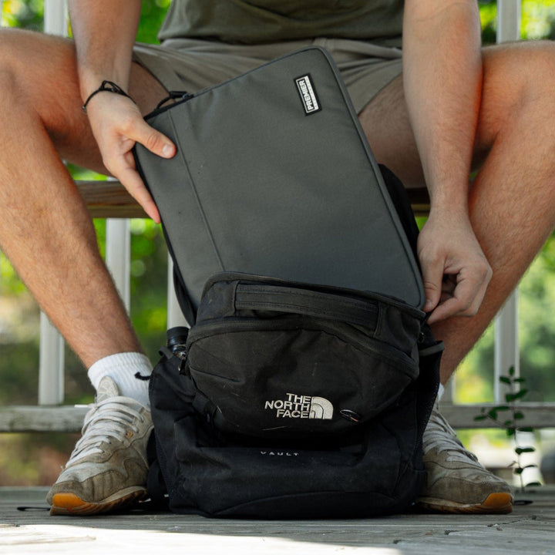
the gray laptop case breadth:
1 foot
